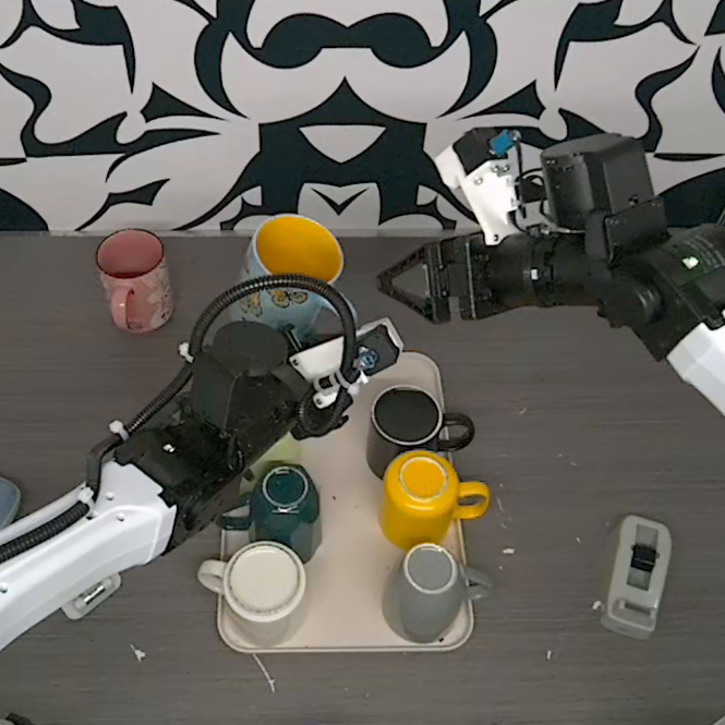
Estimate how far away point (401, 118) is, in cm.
113.8
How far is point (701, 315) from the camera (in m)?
0.495
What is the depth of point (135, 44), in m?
1.043
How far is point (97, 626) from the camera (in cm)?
87.5
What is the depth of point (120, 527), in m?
0.545
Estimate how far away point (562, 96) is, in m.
1.107
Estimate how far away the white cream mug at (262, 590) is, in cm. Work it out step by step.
Real size ≈ 8.9 cm
Endpoints: (224, 616), (301, 564)
Size in pixels = √((301 − 224)² + (616 − 564)²) = 93 px
Focal length ≈ 830 px
Distance = focal length × real size / size in pixels = 830 × 8.9 / 93 = 79.4 cm
